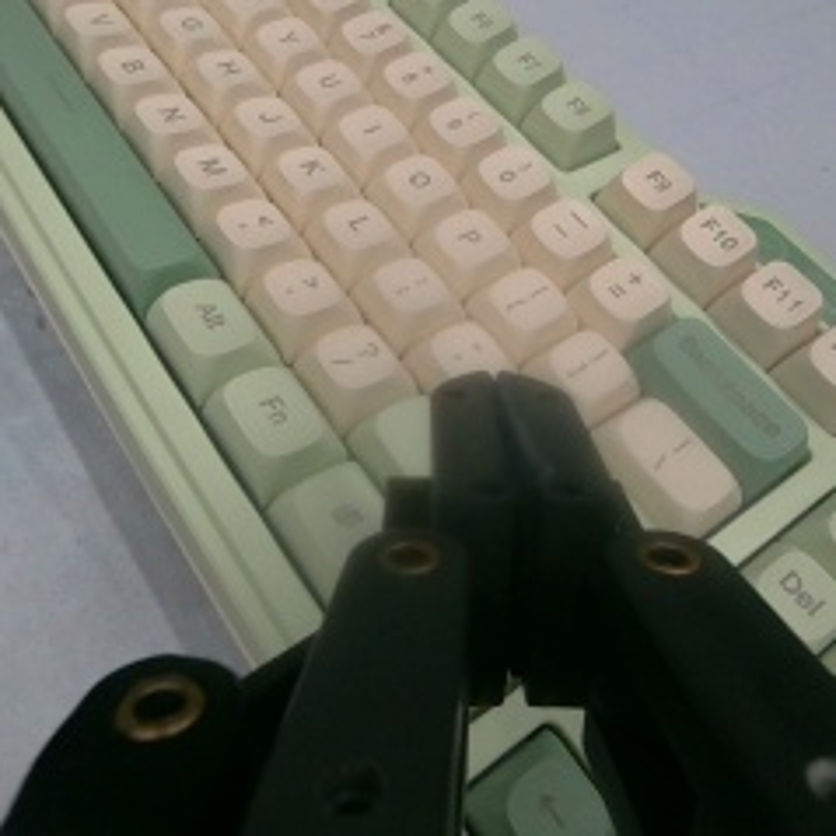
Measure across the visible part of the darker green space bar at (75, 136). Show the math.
True span ≈ 1.7 cm
Opposite edges: (40, 159), (108, 116)
Span in the image = √((108 - 40)² + (159 - 116)²) = 80 px
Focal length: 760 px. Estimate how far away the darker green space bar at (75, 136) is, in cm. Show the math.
Distance from the camera = focal length · true span / span in the image = 760 · 1.7 / 80 = 16.1 cm
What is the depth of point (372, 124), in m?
0.174
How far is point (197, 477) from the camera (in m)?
0.130
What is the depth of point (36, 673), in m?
0.128
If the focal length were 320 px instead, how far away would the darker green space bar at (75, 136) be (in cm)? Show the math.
Distance from the camera = focal length · true span / span in the image = 320 · 1.7 / 80 = 6.8 cm
